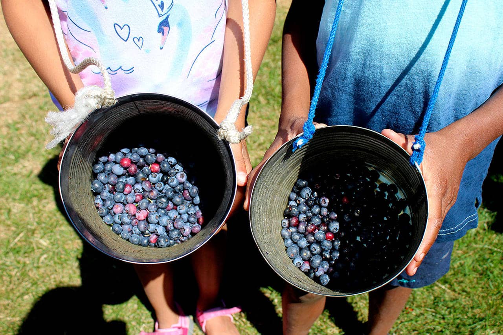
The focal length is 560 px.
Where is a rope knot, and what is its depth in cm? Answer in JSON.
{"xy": [233, 132], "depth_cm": 49.4}
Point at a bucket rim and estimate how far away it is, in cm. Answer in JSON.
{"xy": [341, 126], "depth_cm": 50.8}
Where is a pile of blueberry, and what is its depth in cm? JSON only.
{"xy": [346, 227], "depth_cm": 56.9}
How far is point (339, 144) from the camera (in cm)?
54.8
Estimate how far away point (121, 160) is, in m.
0.587
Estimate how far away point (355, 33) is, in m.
0.521
